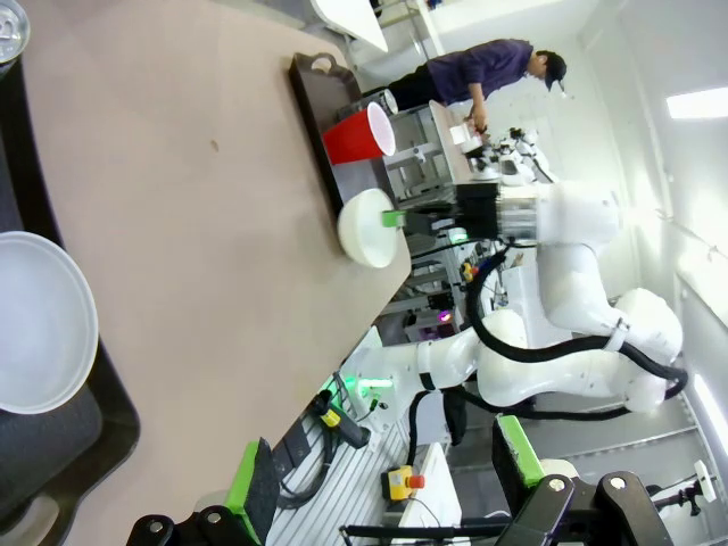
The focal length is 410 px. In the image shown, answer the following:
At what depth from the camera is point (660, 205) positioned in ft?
10.137

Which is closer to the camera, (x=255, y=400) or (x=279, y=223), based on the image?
(x=255, y=400)

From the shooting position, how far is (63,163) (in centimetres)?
28.9

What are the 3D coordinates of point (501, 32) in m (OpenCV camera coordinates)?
(1.274, -2.174, 2.987)

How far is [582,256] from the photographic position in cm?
46.5

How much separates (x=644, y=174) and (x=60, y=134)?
14.247 ft

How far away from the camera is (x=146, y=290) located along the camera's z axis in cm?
37.7

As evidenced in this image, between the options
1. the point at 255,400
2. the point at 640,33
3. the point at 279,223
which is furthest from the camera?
the point at 640,33

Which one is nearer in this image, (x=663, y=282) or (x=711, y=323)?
(x=711, y=323)

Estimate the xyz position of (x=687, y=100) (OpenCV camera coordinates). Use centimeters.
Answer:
(259.3, -141.3, 222.4)

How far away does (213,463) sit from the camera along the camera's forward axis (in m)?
0.412

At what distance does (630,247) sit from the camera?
3736 millimetres

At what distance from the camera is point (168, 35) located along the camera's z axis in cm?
43.5

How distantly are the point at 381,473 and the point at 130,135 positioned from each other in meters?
1.015

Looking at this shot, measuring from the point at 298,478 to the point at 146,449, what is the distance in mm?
439

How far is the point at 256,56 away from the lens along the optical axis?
643 millimetres

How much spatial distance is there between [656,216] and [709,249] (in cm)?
81.3

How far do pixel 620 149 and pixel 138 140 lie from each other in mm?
4457

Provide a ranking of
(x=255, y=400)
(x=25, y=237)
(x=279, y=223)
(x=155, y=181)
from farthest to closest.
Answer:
1. (x=279, y=223)
2. (x=255, y=400)
3. (x=155, y=181)
4. (x=25, y=237)

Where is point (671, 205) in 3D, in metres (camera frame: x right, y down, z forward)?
(2.855, -0.691, 2.902)

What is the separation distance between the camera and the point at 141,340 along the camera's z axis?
1.180ft

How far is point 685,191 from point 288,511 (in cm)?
372.6

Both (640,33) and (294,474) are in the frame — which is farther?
(640,33)
